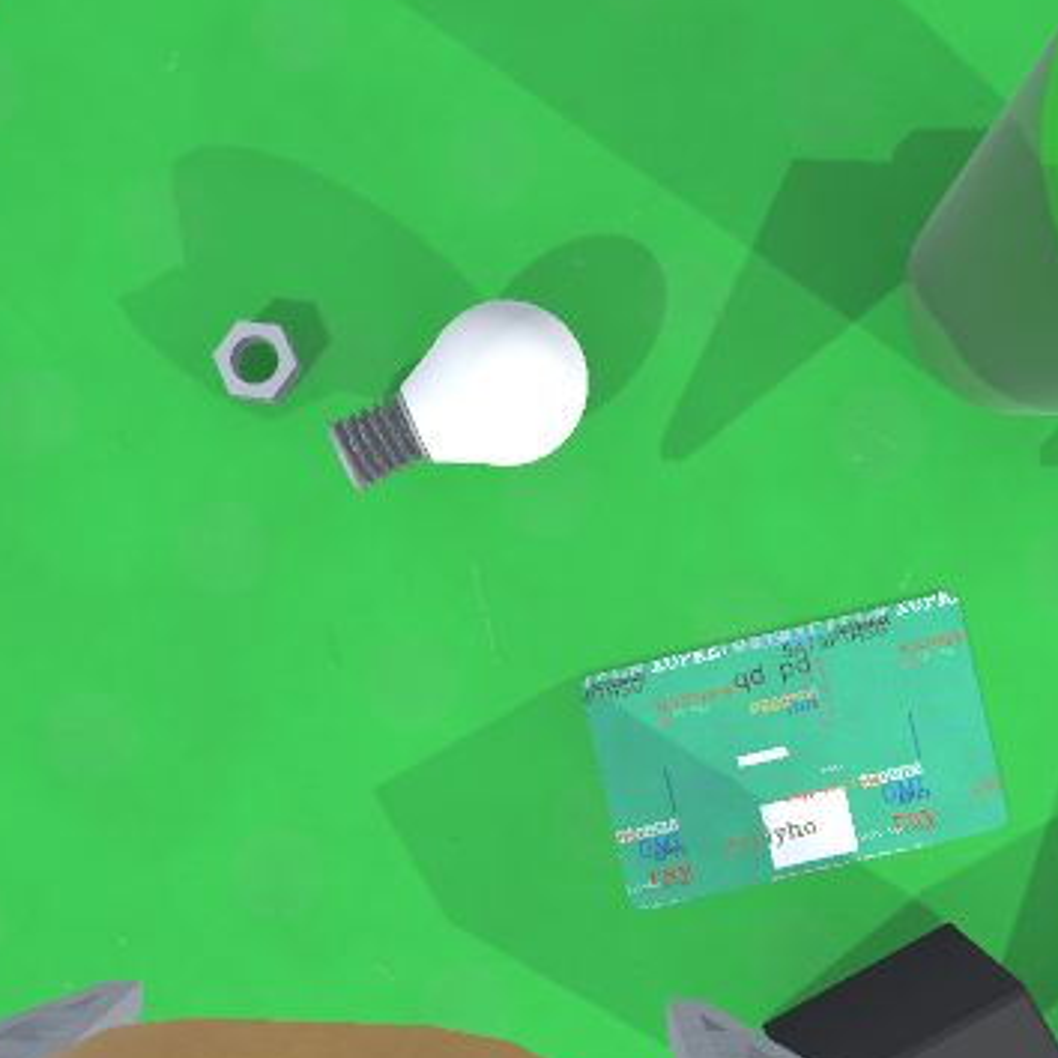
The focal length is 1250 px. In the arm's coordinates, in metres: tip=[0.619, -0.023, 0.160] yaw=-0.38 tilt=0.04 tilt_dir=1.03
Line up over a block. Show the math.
Block: at (945, 1050)
Where the gripper would land: (450, 831)
Gap right in the image ≈ 0.097 m
Gap up in the image ≈ -0.029 m
Image right, in the arm's axes = (cos(yaw), sin(yaw)) = (cos(-0.38), sin(-0.38)) = (0.929, -0.371)
Image up, in the arm's axes = (-sin(yaw), cos(yaw)) = (0.371, 0.929)
Move = gap right × image right + gap up × image up = 0.097 × (0.929, -0.371) + (-0.029) × (0.371, 0.929) = (0.079, -0.063) m
Goal = tip + move = (0.619, -0.023) + (0.079, -0.063) = (0.698, -0.086) m
Length of the move = √(0.079² + (-0.063)²) = 0.101 m
Lined up already (within 0.02 m)? 0.101 ≥ 0.02, so no
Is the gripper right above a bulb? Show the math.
Bulb: at (473, 398)
Where the gripper would land: (450, 831)
Gap right in the image ≈ 0.004 m
Gap up in the image ≈ 0.093 m
Image right, in the arm's axes = (cos(yaw), sin(yaw)) = (cos(-0.38), sin(-0.38)) = (0.929, -0.371)
Image up, in the arm's axes = (-sin(yaw), cos(yaw)) = (0.371, 0.929)
Move = gap right × image right + gap up × image up = 0.004 × (0.929, -0.371) + 0.093 × (0.371, 0.929) = (0.038, 0.085) m
Goal = tip + move = (0.619, -0.023) + (0.038, 0.085) = (0.657, 0.062) m
Length of the move = √(0.038² + 0.085²) = 0.093 m
Lined up (within 0.02 m)? 0.093 ≥ 0.02, so no
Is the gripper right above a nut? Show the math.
Nut: at (240, 345)
Where the gripper would land: (450, 831)
Gap right in the image ≈ -0.048 m
Gap up in the image ≈ 0.108 m
Image right, in the arm's axes = (cos(yaw), sin(yaw)) = (cos(-0.38), sin(-0.38)) = (0.929, -0.371)
Image up, in the arm's axes = (-sin(yaw), cos(yaw)) = (0.371, 0.929)
Move = gap right × image right + gap up × image up = -0.048 × (0.929, -0.371) + 0.108 × (0.371, 0.929) = (-0.005, 0.118) m
Goal = tip + move = (0.619, -0.023) + (-0.005, 0.118) = (0.614, 0.095) m
Length of the move = √((-0.005)² + 0.118²) = 0.118 m
Lined up (within 0.02 m)? 0.118 ≥ 0.02, so no
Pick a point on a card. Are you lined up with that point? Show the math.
Card: at (793, 751)
Where the gripper would land: (450, 831)
Gap right in the image ≈ 0.076 m
Gap up in the image ≈ 0.021 m
Image right, in the arm's axes = (cos(yaw), sin(yaw)) = (cos(-0.38), sin(-0.38)) = (0.929, -0.371)
Image up, in the arm's axes = (-sin(yaw), cos(yaw)) = (0.371, 0.929)
Move = gap right × image right + gap up × image up = 0.076 × (0.929, -0.371) + 0.021 × (0.371, 0.929) = (0.078, -0.009) m
Goal = tip + move = (0.619, -0.023) + (0.078, -0.009) = (0.697, -0.032) m
Length of the move = √(0.078² + (-0.009)²) = 0.079 m
Lined up (within 0.02 m)? 0.079 ≥ 0.02, so no
